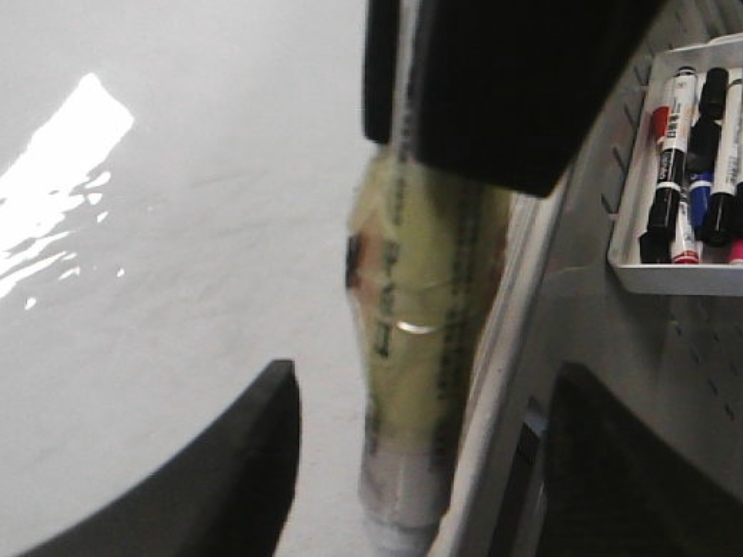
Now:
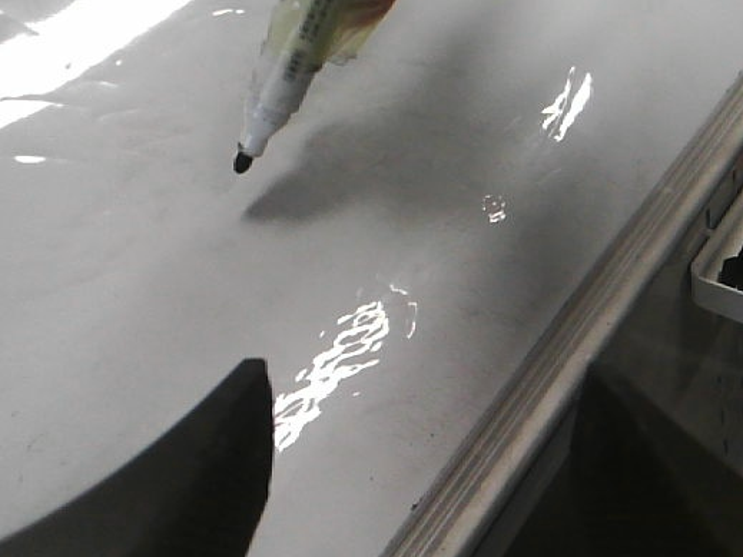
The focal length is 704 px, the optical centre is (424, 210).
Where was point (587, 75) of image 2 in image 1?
hidden
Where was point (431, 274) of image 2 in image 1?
hidden
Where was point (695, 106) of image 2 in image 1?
hidden
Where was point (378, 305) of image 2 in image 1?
hidden
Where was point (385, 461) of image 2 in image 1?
out of view
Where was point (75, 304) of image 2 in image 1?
out of view
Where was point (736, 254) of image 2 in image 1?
[645, 229]
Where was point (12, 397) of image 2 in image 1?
out of view
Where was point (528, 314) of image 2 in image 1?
hidden
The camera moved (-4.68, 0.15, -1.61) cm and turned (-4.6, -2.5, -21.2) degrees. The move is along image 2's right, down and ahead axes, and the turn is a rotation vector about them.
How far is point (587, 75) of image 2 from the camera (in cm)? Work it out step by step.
Same point in image 1: hidden, so can't triangulate
Depth by eye: about 28.6 cm
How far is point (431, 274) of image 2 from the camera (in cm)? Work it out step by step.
Same point in image 1: hidden, so can't triangulate
Depth by eye: about 23.5 cm
